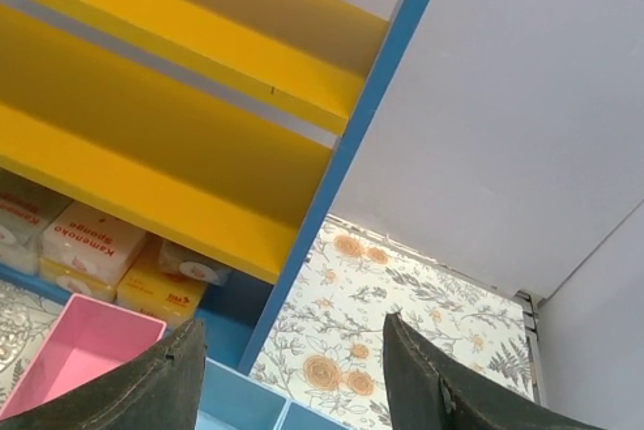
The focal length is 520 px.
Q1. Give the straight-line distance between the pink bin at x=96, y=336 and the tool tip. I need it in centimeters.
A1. 31.3 cm

